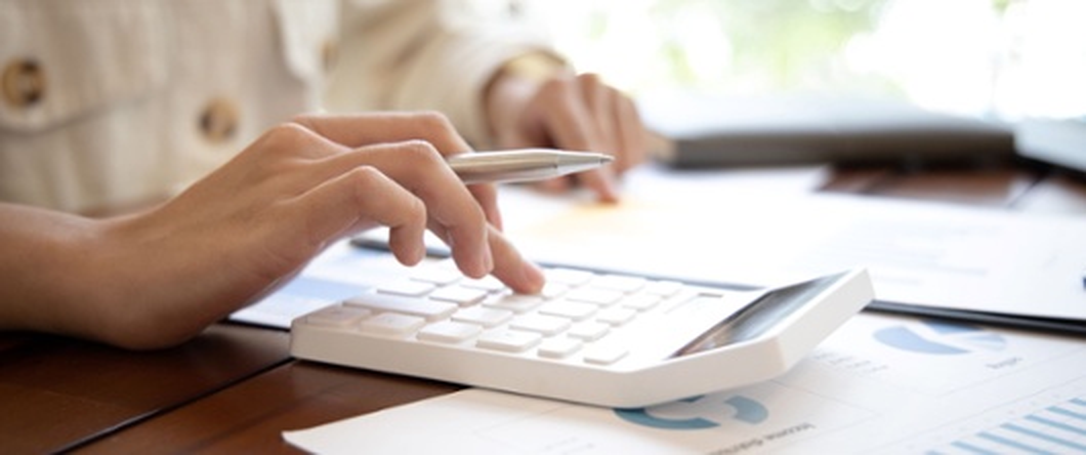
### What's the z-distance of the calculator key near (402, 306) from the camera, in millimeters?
476

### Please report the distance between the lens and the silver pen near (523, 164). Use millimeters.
502

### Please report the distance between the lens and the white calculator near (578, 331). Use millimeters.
449

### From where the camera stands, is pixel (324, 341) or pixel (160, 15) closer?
pixel (324, 341)

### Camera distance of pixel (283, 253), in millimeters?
466

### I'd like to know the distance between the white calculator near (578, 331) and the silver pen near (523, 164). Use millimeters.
72

